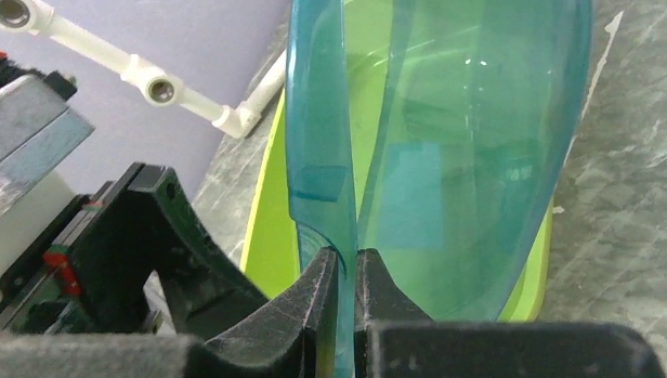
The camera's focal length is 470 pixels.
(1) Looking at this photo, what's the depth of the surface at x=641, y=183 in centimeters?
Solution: Approx. 31.1cm
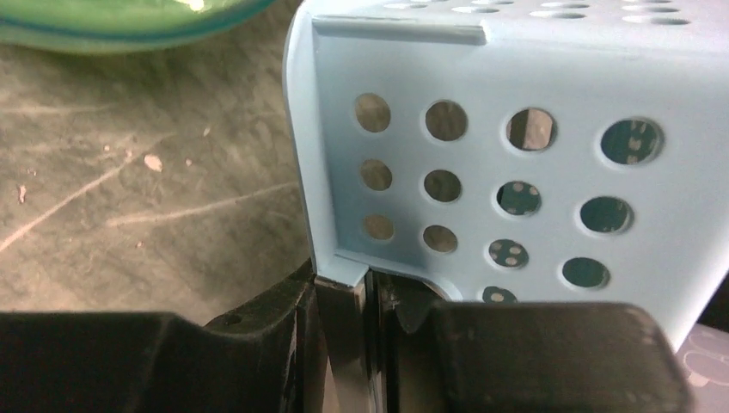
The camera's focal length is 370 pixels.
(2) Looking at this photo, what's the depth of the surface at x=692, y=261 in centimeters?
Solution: Approx. 7.5cm
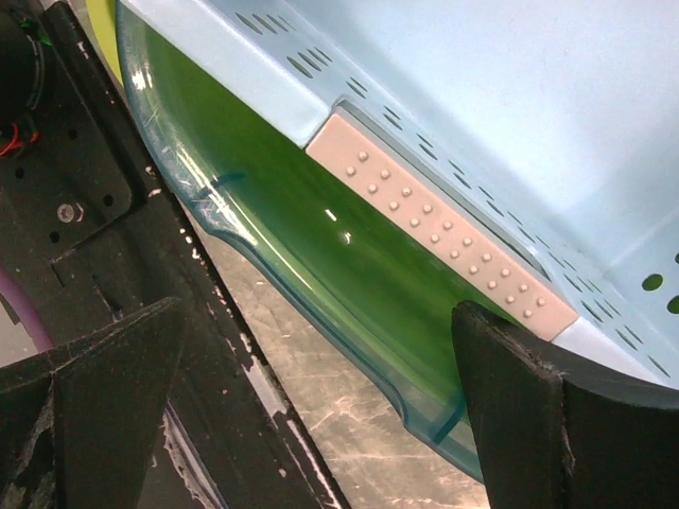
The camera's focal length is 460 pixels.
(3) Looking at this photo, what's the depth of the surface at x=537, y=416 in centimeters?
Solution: Approx. 8.7cm
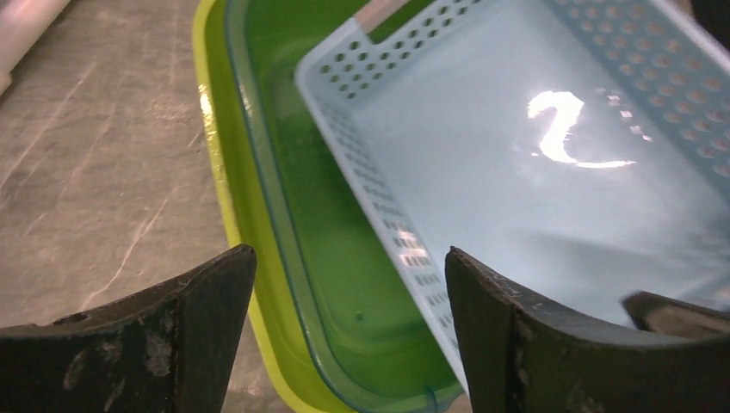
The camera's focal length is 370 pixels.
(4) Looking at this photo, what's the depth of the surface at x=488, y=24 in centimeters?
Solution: Approx. 32.0cm
